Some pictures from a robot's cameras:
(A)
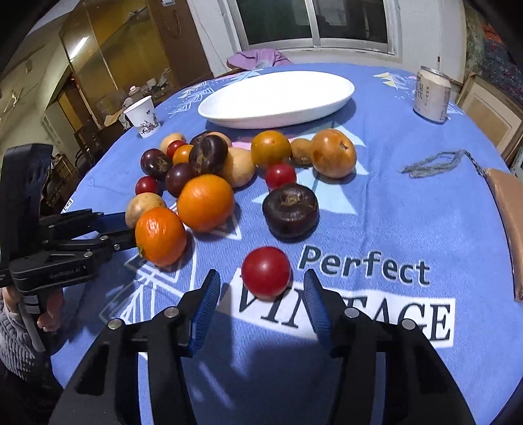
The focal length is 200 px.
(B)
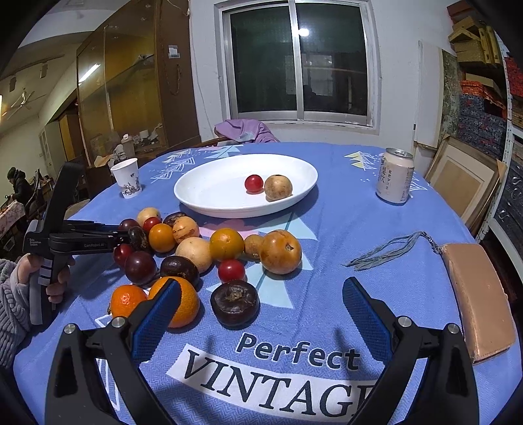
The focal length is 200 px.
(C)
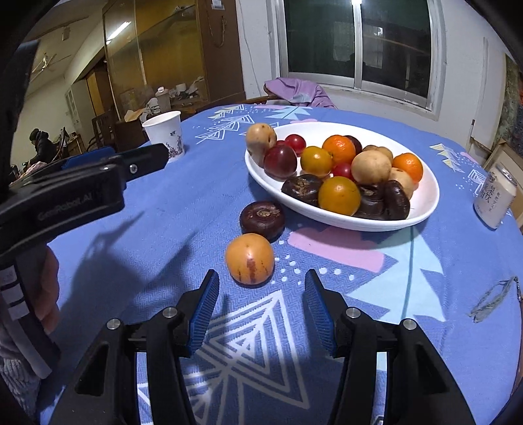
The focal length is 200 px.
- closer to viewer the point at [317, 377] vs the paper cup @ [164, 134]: point at [317, 377]
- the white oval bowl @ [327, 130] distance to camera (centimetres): 31.0
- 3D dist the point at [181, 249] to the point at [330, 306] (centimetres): 15.0
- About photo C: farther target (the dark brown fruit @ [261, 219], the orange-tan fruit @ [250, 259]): dark brown fruit
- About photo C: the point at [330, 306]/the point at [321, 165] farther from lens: point at [321, 165]
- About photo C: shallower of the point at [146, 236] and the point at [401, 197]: point at [401, 197]
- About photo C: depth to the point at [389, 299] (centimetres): 13.0
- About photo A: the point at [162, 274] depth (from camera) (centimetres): 15.0
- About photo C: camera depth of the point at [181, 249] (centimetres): 18.4
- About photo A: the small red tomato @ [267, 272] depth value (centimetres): 11.2
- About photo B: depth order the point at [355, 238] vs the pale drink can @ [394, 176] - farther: pale drink can @ [394, 176]
